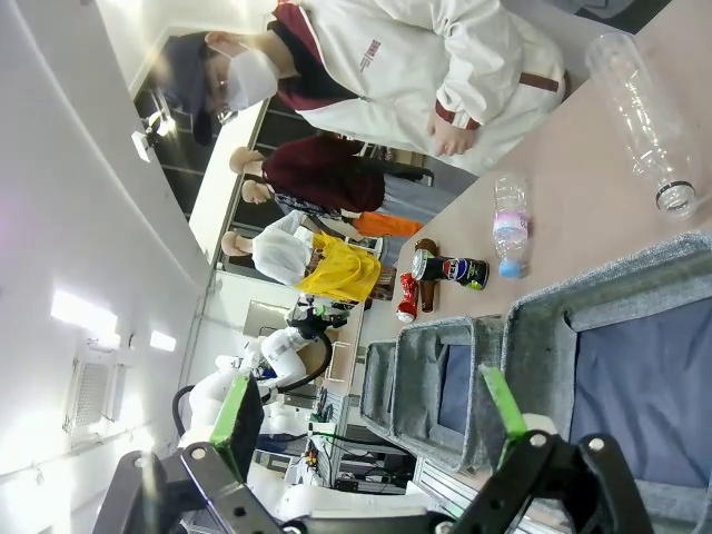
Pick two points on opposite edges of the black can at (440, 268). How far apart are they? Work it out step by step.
Actual span ~ 13.9 cm
Endpoints: (412, 263), (488, 278)
Span in the image = sqrt((488 - 412)**2 + (278 - 263)**2) = 77 px
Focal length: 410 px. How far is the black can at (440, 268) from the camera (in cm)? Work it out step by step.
Depth = focal length * actual span / span in the image = 410 * 13.9 / 77 = 74.0 cm
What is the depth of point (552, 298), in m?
0.403
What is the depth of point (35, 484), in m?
1.596
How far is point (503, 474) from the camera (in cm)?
8.2
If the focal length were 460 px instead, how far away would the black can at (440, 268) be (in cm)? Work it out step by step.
Depth = focal length * actual span / span in the image = 460 * 13.9 / 77 = 83.0 cm
